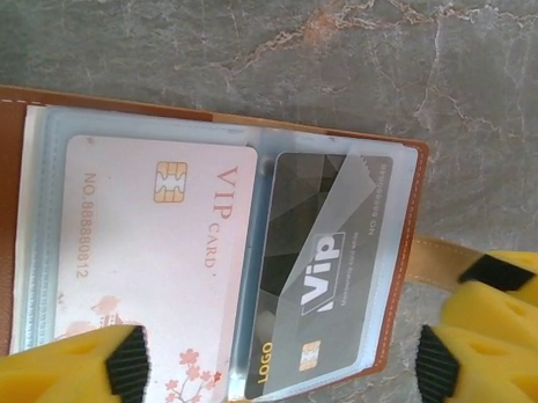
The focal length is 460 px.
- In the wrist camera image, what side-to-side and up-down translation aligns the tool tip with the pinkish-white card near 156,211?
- 3.4 cm to the left / 1.0 cm up
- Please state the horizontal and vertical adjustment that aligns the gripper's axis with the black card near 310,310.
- 1.1 cm to the right / 4.3 cm down
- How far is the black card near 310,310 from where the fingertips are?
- Around 7.3 cm
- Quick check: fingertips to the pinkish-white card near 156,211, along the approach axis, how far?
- Around 3.7 cm
